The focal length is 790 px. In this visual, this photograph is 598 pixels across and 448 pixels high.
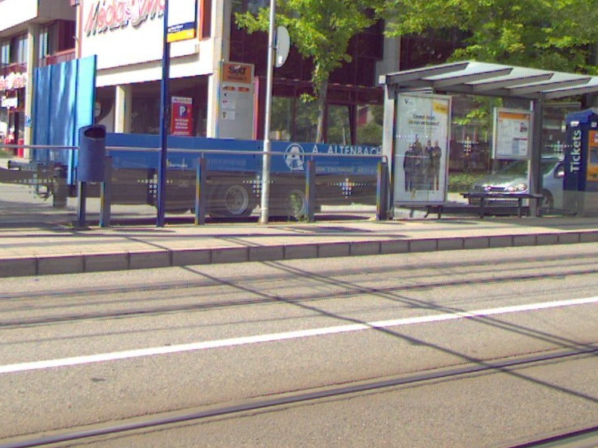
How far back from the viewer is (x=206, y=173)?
12.6 m

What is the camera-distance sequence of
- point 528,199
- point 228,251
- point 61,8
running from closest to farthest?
1. point 228,251
2. point 528,199
3. point 61,8

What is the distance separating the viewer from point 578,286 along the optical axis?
8116 mm

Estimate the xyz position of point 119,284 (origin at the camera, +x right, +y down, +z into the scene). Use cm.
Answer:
(-163, 54, 705)

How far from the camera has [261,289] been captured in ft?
23.4

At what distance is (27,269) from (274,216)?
525 cm

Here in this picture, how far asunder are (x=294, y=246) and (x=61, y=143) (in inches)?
189

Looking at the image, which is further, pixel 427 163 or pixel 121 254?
pixel 427 163

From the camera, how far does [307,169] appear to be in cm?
1250

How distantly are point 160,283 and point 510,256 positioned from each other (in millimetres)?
4738

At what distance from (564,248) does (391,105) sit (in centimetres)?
371

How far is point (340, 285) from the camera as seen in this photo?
25.0 ft

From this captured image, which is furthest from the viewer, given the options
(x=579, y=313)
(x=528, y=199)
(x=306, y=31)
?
(x=306, y=31)

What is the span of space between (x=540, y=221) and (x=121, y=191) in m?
6.39

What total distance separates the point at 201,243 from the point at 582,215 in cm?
803

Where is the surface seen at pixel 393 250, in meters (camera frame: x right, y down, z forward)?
(1.12, 0.30, 10.04)

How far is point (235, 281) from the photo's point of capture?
295 inches

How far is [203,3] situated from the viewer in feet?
83.6

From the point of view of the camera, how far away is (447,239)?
36.0 ft

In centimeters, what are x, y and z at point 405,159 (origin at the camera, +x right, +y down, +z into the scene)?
(176, -107, 1375)

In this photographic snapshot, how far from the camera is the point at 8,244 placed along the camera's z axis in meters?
7.62

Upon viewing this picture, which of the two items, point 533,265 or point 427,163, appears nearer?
point 533,265

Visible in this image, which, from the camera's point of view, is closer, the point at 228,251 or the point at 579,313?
the point at 579,313
